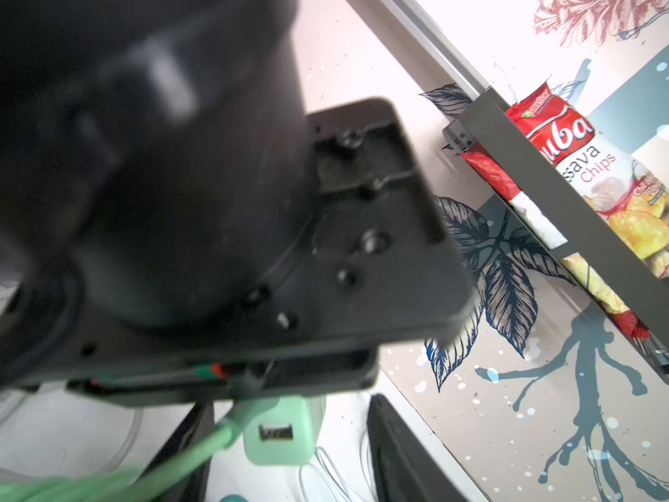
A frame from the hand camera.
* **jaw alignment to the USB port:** 0.008 m left, 0.009 m down
